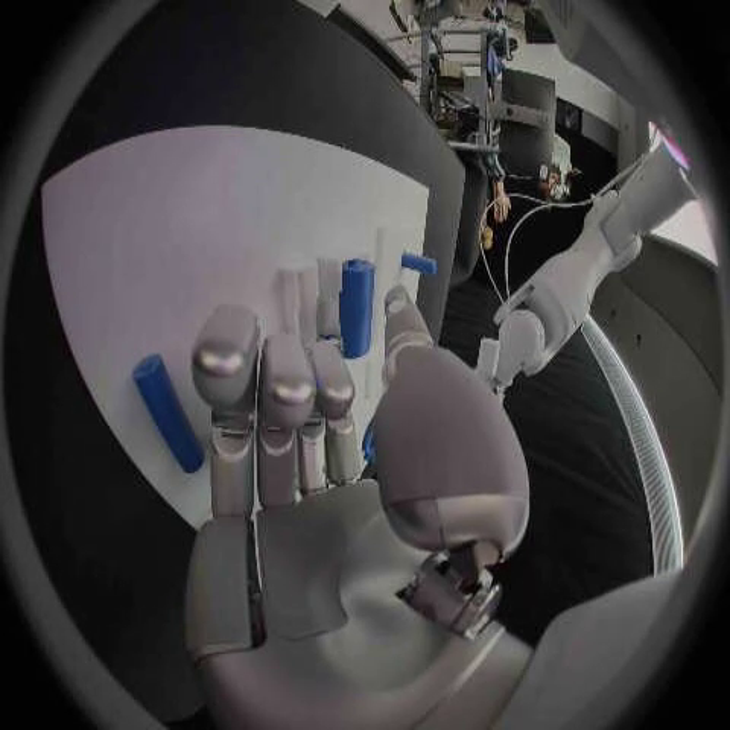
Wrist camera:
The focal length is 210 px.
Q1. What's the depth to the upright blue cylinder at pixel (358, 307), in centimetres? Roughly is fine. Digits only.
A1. 14

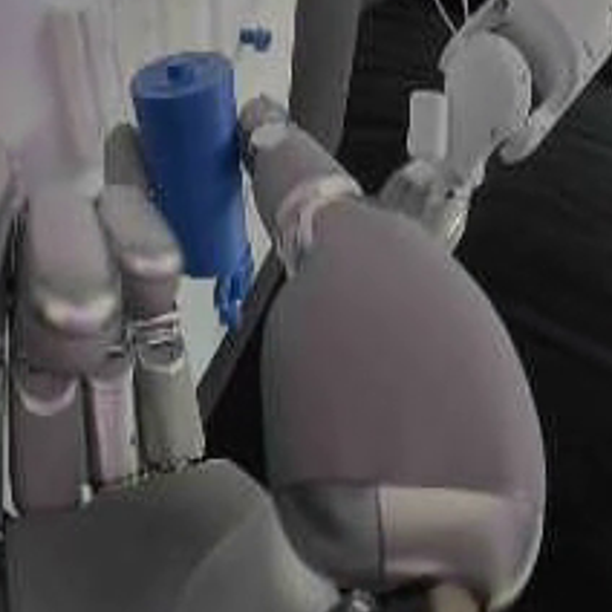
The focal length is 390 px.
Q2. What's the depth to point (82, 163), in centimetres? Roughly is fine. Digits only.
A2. 14

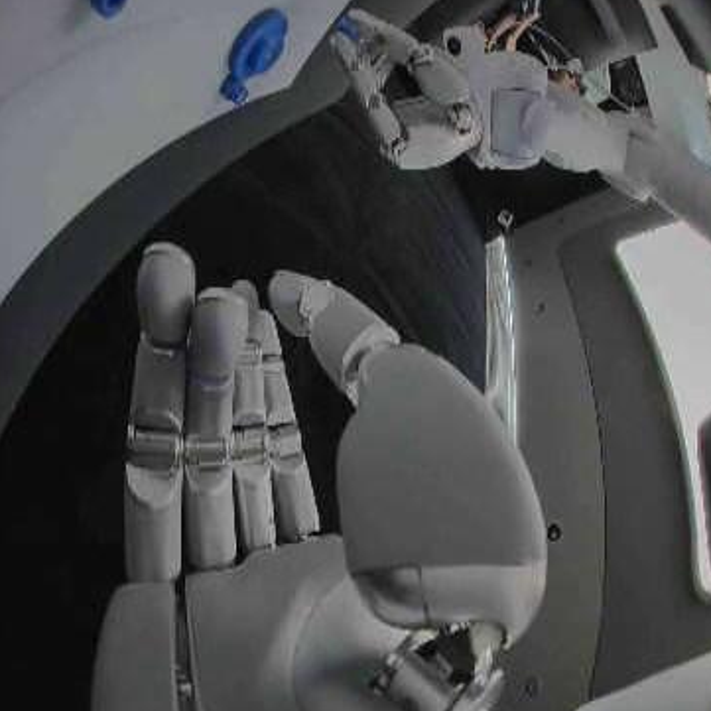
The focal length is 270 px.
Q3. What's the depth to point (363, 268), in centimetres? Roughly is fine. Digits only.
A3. 108

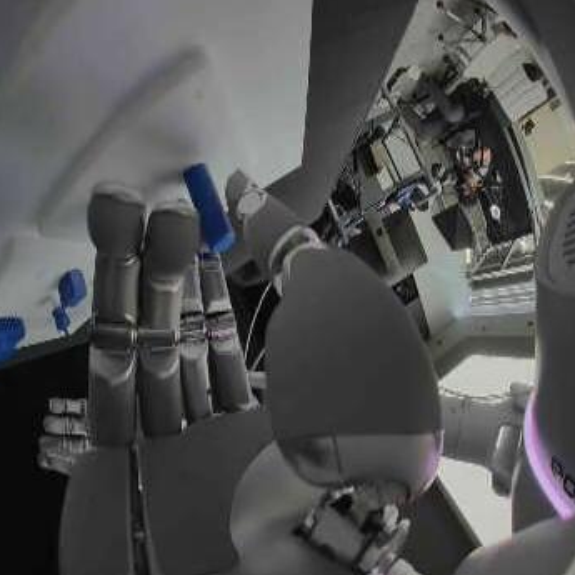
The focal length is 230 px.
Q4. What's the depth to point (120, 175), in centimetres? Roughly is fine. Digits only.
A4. 9

